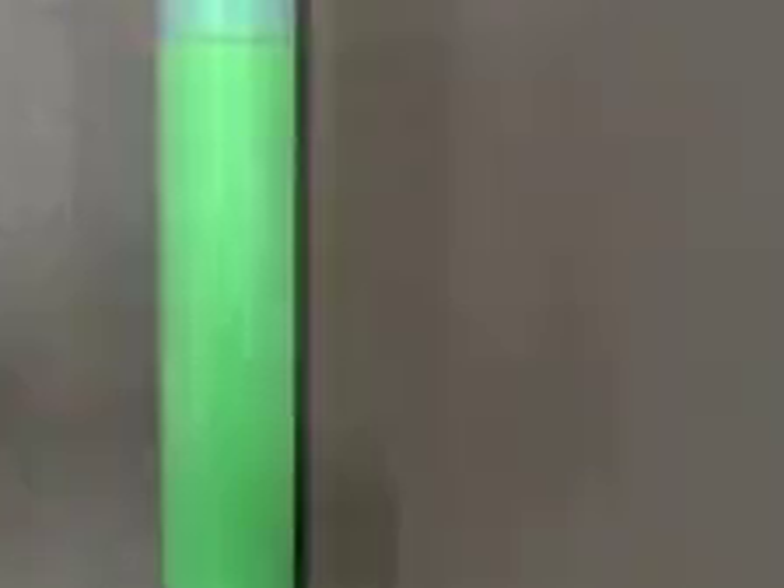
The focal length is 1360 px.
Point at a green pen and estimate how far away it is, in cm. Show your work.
Position in the image: (229, 302)
Edge pixels: (159, 278), (302, 278)
Size in pixels = 302 − 159 = 143 px
True size ≈ 1.6 cm
Depth = focal length × true size / size in pixels = 1360 × 1.6 / 143 = 15.2 cm
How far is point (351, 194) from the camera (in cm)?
15.8
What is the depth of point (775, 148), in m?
0.157
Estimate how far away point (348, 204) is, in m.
0.158
